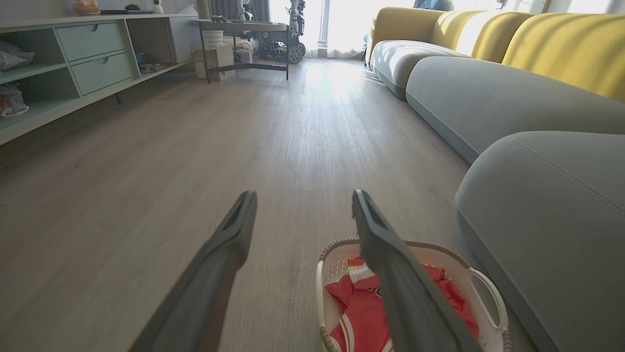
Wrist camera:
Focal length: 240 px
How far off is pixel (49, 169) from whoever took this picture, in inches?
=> approximately 36.7 in
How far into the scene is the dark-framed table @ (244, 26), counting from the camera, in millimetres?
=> approximately 1905 mm
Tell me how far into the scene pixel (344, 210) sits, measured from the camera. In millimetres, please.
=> approximately 791 mm
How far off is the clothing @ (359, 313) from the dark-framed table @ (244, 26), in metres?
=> approximately 2.130 m
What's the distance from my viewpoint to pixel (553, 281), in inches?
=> approximately 15.2 in
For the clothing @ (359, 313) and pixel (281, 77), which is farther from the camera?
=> pixel (281, 77)
